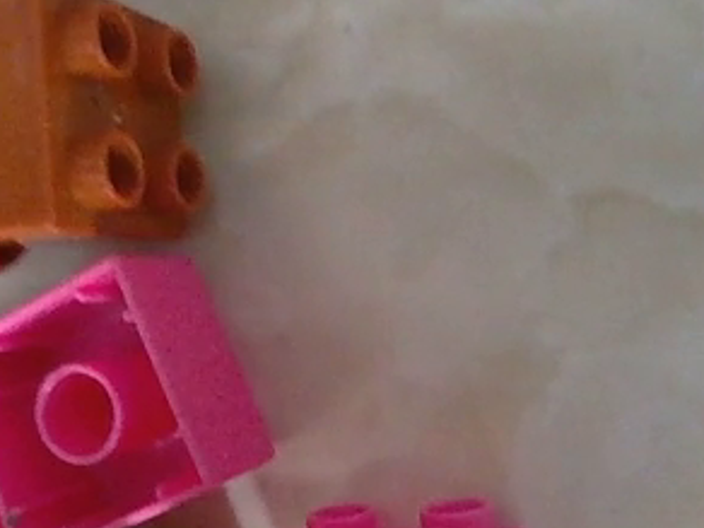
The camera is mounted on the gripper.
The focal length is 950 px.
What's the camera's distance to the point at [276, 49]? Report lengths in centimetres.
I'd estimate 13.8 cm.
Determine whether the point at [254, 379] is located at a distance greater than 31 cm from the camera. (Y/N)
N
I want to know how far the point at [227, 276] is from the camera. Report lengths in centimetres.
Roughly 14.0 cm from the viewpoint.
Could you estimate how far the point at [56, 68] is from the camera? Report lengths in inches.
It's 4.5 in away.
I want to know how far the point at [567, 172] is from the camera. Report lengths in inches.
4.8 in.
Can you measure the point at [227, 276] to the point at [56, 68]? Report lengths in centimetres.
I get 3.9 cm.
